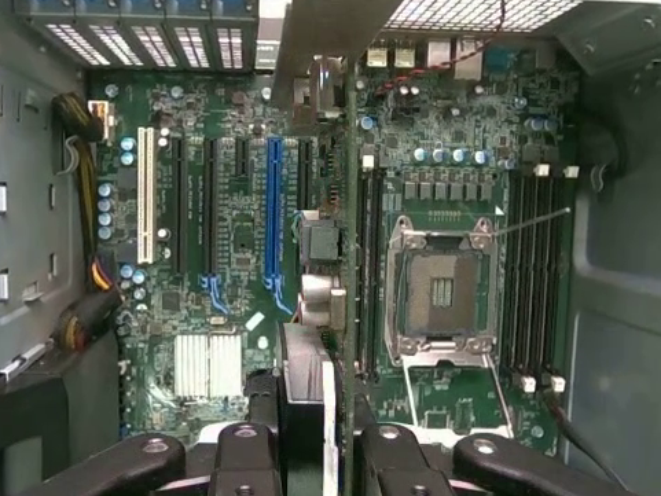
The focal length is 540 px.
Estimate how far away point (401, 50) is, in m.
0.340
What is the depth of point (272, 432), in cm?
11.5
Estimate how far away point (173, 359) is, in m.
0.361
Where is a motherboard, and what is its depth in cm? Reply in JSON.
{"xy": [231, 193], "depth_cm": 35.6}
